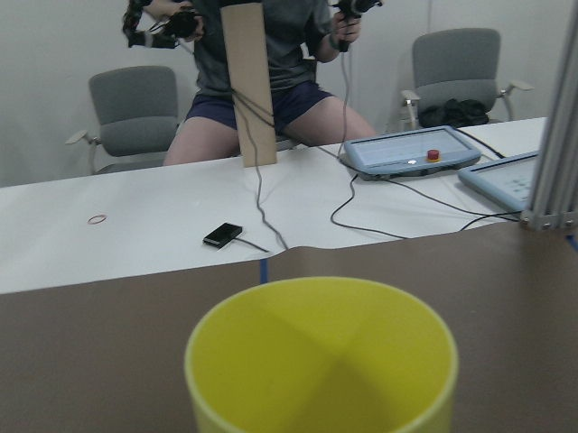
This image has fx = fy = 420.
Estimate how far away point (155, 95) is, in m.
2.05
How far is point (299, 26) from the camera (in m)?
1.22
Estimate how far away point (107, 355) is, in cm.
45.6
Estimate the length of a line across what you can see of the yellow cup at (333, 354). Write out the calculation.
True size ≈ 6.6 cm
Endpoints: (185, 354), (456, 354)
Apparent size = 456 − 185 = 271 px
